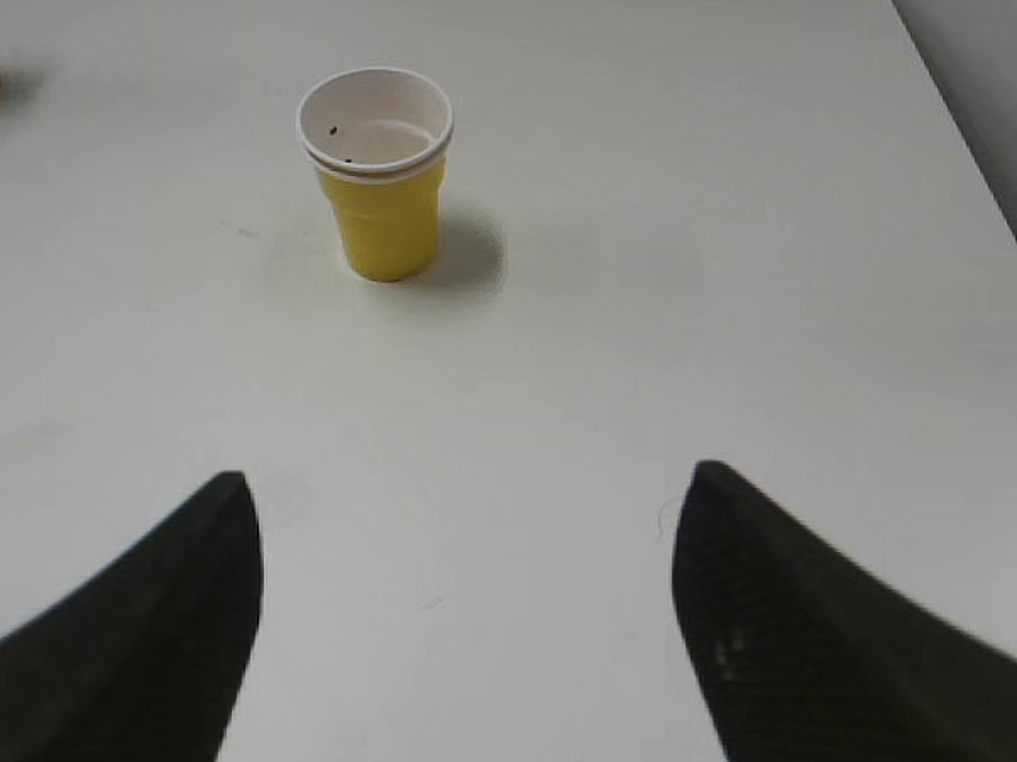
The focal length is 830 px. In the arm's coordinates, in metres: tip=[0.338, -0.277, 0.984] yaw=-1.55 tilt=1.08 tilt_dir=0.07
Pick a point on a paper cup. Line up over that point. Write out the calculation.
Paper cup: pixel (378, 175)
Where the gripper would land: below the image
Offset right in the image ≈ -0.045 m
Offset up in the image ≈ 0.226 m
Image right, in the arm's axes = (cos(yaw), sin(yaw)) = (cos(-1.55), sin(-1.55)) = (0.021, -1.000)
Image up, in the arm's axes = (-sin(yaw), cos(yaw)) = (1.000, 0.021)
Move = offset right · image right + offset up · image up = -0.045 · (0.021, -1.000) + 0.226 · (1.000, 0.021) = (0.225, 0.050) m
Target = tip + move = (0.338, -0.277) + (0.225, 0.050) = (0.563, -0.227) m
Length of the move = √(0.225² + 0.050²) = 0.230 m
Lined up already (within 0.02 m)? 0.230 ≥ 0.02, so no
